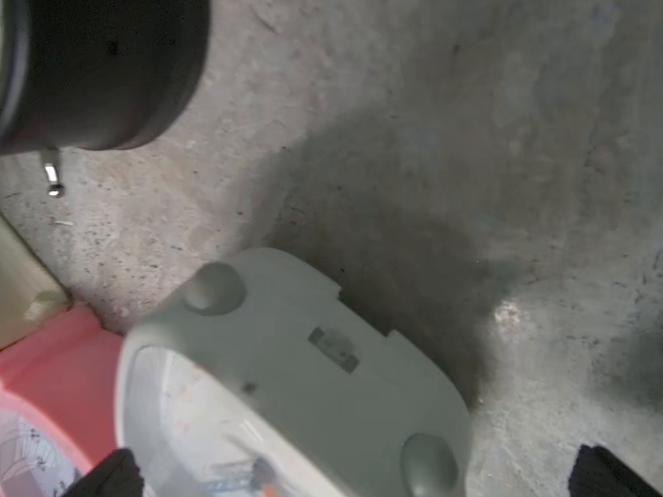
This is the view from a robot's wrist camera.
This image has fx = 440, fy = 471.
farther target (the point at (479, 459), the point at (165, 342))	the point at (479, 459)
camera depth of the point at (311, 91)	11.9 cm
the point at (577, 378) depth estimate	11.3 cm
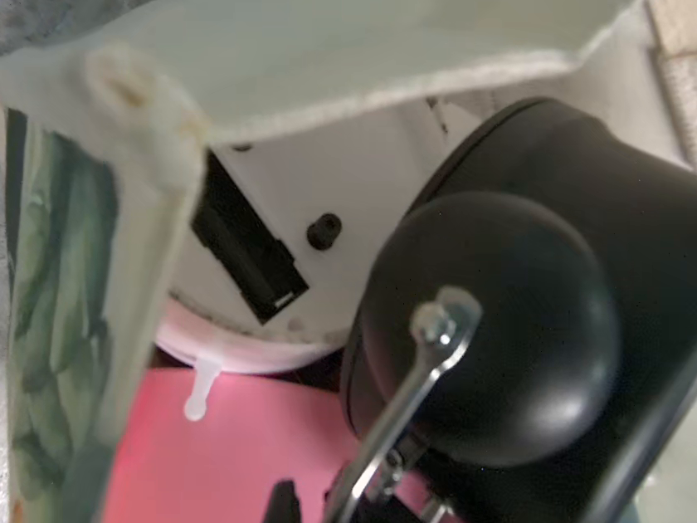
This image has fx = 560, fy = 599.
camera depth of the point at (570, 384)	7.8 cm
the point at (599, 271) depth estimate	8.3 cm
